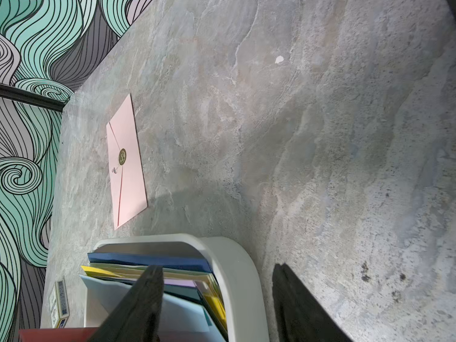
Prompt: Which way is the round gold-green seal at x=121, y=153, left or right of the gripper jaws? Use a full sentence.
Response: In the photo, the round gold-green seal at x=121, y=153 is found to the left of the gripper.

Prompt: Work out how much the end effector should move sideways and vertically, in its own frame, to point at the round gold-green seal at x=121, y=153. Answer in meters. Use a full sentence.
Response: The in-plane displacement from the gripper axis to the round gold-green seal at x=121, y=153 amounts to 0.178 metres left and 0.079 metres down.

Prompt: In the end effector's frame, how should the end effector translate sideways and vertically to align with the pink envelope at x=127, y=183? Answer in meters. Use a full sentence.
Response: The in-plane displacement from the gripper axis to the pink envelope at x=127, y=183 amounts to 0.152 metres left and 0.109 metres down.

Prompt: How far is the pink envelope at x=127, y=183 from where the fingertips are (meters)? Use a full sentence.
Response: Right now, the pink envelope at x=127, y=183 is 0.303 metres from the gripper tips.

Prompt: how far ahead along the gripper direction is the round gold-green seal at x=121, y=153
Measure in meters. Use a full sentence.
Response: Moving straight along its axis, the tool tip reaches the level of the round gold-green seal at x=121, y=153 after 0.290 metres.

